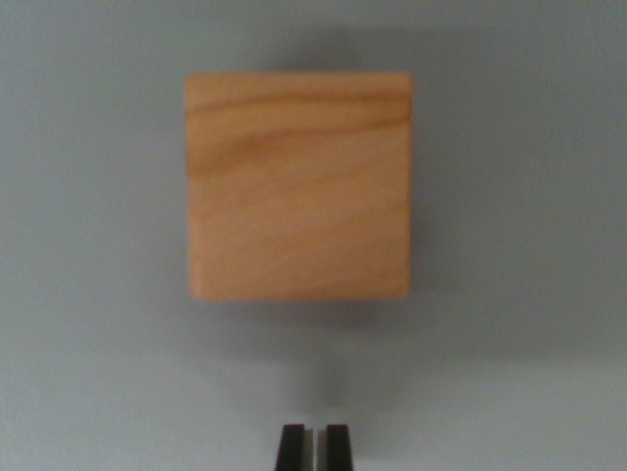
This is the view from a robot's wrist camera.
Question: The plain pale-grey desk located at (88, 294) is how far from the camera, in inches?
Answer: Approximately 6.2 in.

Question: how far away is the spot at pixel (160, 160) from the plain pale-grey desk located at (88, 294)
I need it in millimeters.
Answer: Around 40 mm.

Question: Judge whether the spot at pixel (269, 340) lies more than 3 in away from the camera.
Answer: yes

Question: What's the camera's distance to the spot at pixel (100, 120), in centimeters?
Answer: Around 15.5 cm.

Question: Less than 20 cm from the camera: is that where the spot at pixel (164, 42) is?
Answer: yes

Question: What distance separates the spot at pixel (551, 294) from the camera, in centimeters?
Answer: I'd estimate 16.4 cm.

